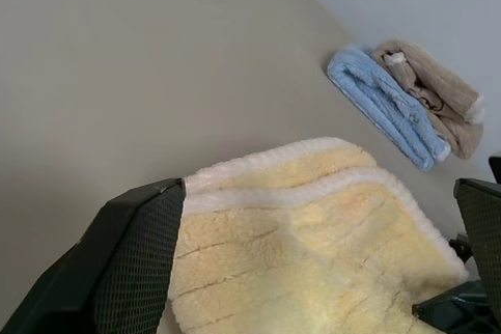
Input: Can you estimate how wide the towel seen at (397, 114) actually is? Tell me briefly.
Output: I'd put it at 4.6 centimetres.
Input: How far into the scene is the towel seen at (397, 114), counting from the camera? Tell me briefly.
Output: Roughly 45.3 centimetres.
Input: how long is the towel seen at (397, 114)
Tell me briefly.
Output: I'd say 16.5 centimetres.
